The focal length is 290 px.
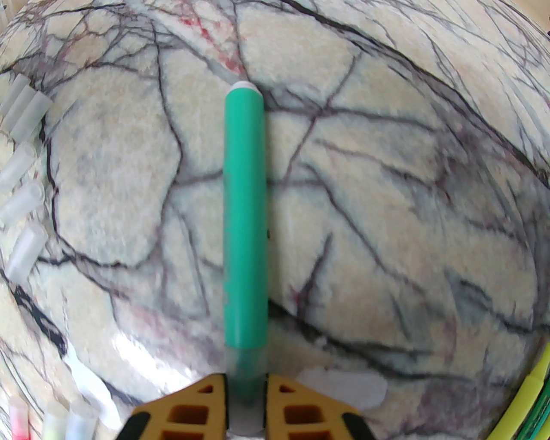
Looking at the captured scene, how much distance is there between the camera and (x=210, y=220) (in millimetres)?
110

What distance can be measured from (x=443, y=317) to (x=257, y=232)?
0.264 ft

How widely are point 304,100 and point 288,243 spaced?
0.060 m

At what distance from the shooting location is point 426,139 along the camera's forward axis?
99mm

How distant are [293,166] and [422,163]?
0.178ft

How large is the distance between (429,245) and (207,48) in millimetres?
136

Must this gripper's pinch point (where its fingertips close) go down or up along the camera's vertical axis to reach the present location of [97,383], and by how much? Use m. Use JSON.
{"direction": "down", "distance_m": 0.028}

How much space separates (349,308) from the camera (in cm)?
9.5

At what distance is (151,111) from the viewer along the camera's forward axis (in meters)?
0.125

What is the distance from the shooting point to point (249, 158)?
3.83 inches

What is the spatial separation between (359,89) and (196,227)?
9.0cm

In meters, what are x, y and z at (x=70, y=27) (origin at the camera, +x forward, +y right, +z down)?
(0.164, -0.153, -0.169)

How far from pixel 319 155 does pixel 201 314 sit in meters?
0.075

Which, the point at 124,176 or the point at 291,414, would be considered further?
the point at 124,176

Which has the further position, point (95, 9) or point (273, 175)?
point (95, 9)

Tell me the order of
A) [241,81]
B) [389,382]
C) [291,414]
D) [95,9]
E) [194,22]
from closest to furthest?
[291,414] → [389,382] → [241,81] → [194,22] → [95,9]

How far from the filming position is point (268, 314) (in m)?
0.100

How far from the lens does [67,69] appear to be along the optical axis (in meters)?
0.148

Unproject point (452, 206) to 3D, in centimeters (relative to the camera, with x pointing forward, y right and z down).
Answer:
(9.3, 8.2, -0.7)

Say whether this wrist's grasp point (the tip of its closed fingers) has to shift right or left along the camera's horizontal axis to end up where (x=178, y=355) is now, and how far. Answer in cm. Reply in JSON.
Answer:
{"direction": "left", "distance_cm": 3.0}

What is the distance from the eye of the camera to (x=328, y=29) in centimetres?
11.6

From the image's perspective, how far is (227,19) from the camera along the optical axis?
0.128 m

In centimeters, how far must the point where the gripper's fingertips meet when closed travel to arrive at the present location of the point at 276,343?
1.3

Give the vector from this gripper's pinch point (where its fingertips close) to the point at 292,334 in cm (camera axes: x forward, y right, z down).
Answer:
(0.7, 1.4, -0.9)

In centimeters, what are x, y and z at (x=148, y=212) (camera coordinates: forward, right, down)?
(11.5, -4.1, -0.4)

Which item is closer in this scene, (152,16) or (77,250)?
(77,250)

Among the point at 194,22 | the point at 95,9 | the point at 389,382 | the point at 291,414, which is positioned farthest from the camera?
the point at 95,9
